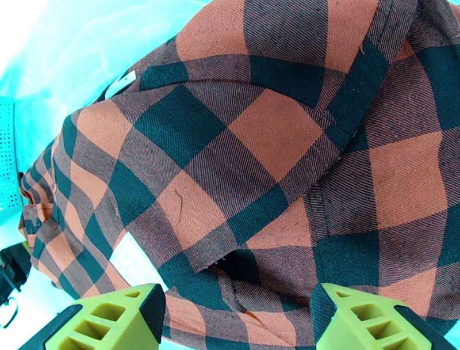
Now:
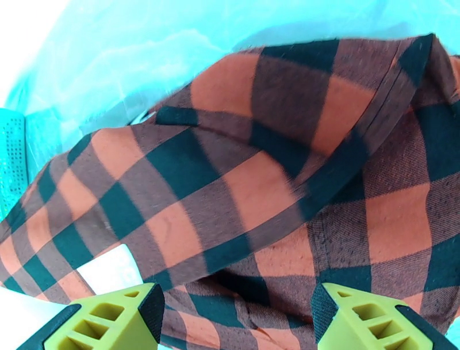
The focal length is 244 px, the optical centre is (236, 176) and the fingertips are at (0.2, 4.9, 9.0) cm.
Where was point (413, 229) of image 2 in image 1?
[426, 187]
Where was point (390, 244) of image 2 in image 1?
[400, 205]
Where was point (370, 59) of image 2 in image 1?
out of view
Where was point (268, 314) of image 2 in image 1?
[257, 294]
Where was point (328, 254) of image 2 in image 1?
[326, 218]
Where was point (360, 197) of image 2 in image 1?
[362, 146]
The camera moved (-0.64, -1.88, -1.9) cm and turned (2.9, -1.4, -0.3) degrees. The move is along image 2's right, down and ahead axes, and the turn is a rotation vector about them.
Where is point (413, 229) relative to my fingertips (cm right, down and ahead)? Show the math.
Match in image 1: (426, 187)
Lens distortion: too large to triangulate
Depth by eye ≈ 9.9 cm
Right of the camera ≈ 9.3 cm
Down from the camera ≈ 2.8 cm
From the fingertips = (right, down, depth) - fingertips = (9.3, 2.8, 9.9) - (0.2, 4.9, 9.0) = (9.1, -2.1, 0.9) cm
Would closing now pinch that exact spot? no
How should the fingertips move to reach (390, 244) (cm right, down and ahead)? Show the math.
Match in image 1: (400, 205)
Lens distortion: too large to triangulate
Depth by eye ≈ 10.6 cm
Right of the camera ≈ 8.3 cm
Down from the camera ≈ 3.7 cm
From the fingertips = (right, down, depth) - fingertips = (8.3, 3.7, 10.6) - (0.2, 4.9, 9.0) = (8.1, -1.2, 1.6) cm
Would closing now pinch that exact spot? no
